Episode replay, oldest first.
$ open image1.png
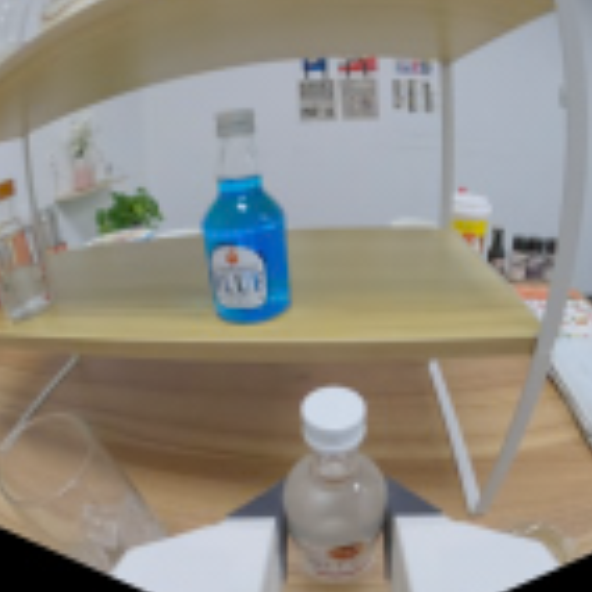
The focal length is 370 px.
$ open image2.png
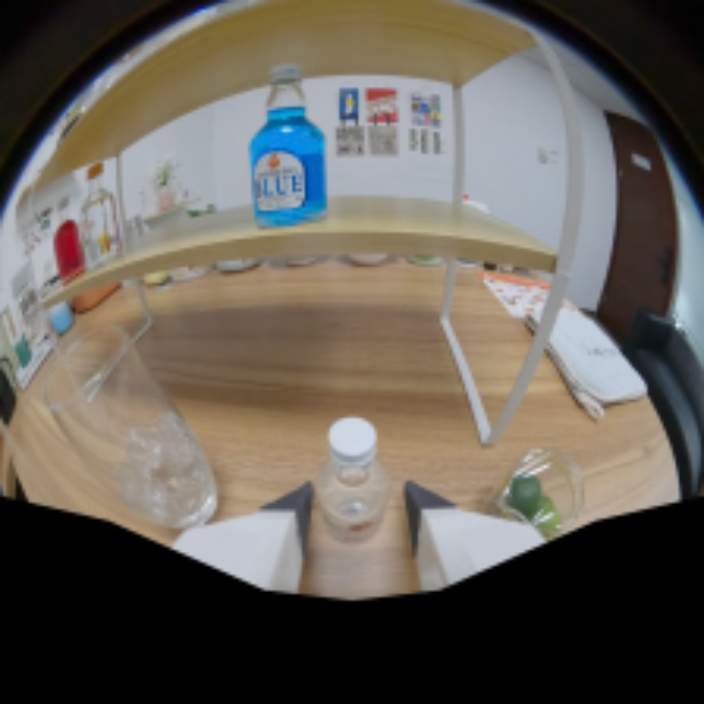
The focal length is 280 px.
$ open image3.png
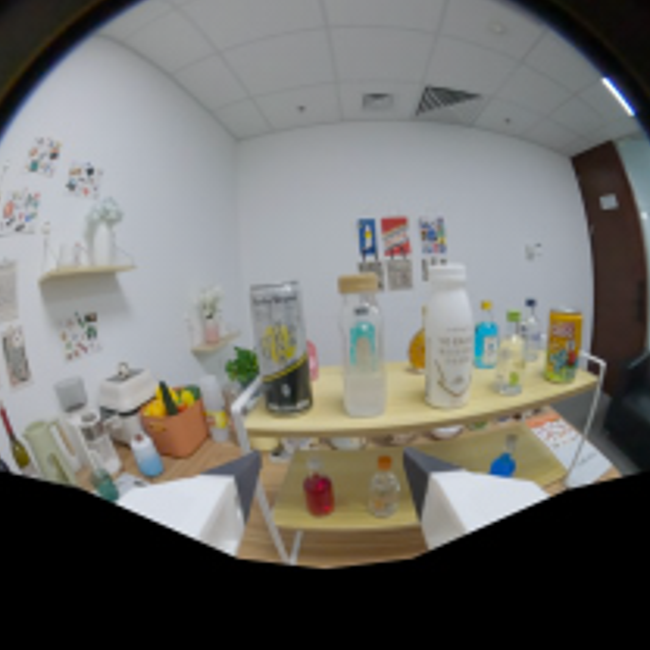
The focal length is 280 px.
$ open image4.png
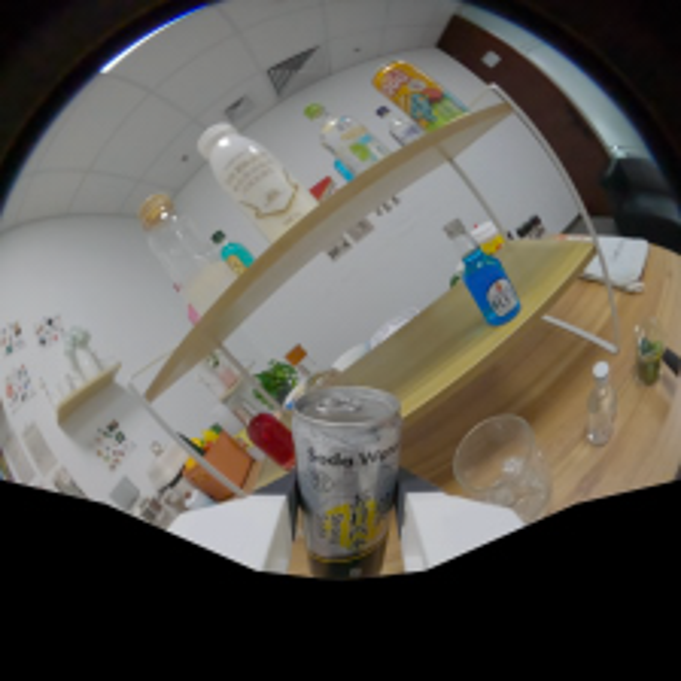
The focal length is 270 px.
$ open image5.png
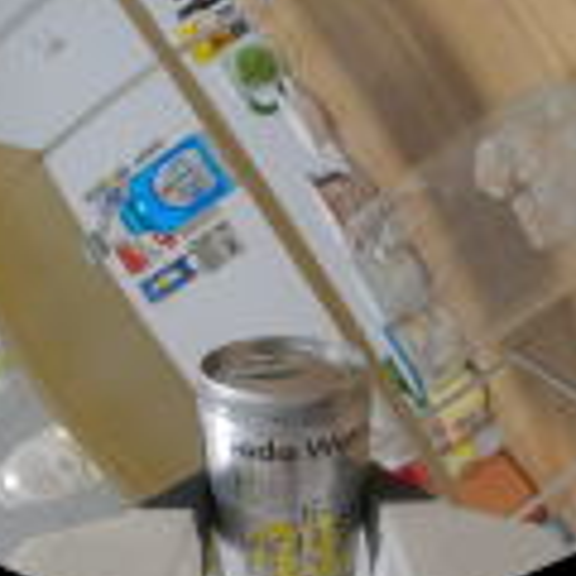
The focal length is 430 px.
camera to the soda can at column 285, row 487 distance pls 10.0 cm.
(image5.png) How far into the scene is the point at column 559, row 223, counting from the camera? 10.9 cm.
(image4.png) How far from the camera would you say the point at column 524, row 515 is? 13.0 cm.
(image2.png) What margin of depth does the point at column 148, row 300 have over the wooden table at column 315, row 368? 18.7 cm.
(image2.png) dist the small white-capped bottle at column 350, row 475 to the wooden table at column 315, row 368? 18.6 cm.
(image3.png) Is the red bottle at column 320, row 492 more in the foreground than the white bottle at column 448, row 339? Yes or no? No.
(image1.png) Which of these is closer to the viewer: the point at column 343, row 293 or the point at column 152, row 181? The point at column 343, row 293.
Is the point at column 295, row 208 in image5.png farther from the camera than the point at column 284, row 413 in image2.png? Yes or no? Yes.
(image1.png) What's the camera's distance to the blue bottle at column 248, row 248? 15.8 cm.
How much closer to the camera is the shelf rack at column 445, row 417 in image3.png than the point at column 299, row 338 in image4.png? 188.7 cm.
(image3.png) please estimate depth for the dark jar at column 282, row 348 27.1 cm.
